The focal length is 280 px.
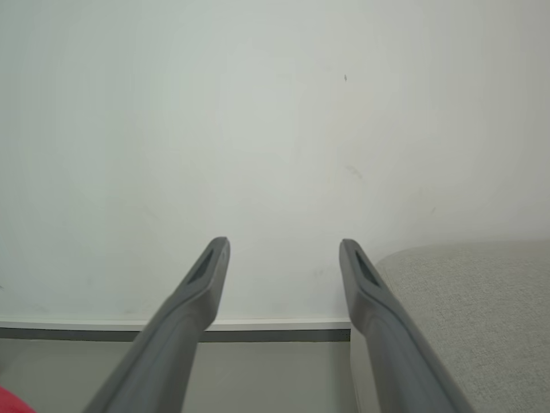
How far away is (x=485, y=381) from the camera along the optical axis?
0.720 ft

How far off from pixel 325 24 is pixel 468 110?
28.5 cm

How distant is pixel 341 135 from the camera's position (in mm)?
517

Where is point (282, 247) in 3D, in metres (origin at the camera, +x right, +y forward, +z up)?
(0.015, 0.609, -0.090)

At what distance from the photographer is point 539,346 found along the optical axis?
22.7 centimetres

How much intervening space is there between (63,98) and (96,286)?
16.83 inches

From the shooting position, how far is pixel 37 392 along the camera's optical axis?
0.610 m

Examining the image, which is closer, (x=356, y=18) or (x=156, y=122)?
(x=356, y=18)

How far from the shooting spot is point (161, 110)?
53.2cm

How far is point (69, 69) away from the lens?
521 millimetres

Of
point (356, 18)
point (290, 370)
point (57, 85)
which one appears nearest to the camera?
point (356, 18)

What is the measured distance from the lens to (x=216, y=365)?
2.137ft

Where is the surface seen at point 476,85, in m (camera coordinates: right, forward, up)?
(0.341, 0.465, 0.206)

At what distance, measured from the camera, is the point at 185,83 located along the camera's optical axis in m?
0.513

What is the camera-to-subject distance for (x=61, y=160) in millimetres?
581

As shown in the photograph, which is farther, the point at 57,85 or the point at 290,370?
the point at 290,370

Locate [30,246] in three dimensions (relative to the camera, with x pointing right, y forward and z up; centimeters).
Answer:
(-58.1, 66.3, -9.4)

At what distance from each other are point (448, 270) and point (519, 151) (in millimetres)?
319

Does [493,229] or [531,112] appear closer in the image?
[531,112]

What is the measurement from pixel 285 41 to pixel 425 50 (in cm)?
23.0

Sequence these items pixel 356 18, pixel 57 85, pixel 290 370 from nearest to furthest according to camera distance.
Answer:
pixel 356 18
pixel 57 85
pixel 290 370

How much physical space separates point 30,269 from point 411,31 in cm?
96.1

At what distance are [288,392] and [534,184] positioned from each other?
0.652 metres
